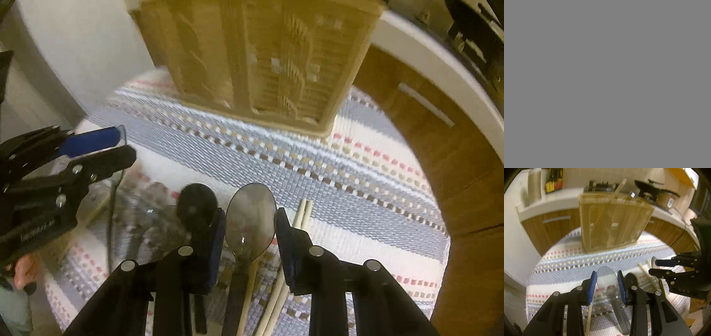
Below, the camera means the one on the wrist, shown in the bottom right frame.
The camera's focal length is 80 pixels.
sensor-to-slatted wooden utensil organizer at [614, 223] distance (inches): 6.1
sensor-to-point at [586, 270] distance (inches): 7.2
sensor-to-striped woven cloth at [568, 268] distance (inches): 7.0
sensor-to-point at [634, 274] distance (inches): 7.6
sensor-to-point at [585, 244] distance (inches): 7.3
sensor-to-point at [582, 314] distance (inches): 4.8
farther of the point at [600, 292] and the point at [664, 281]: point at [664, 281]
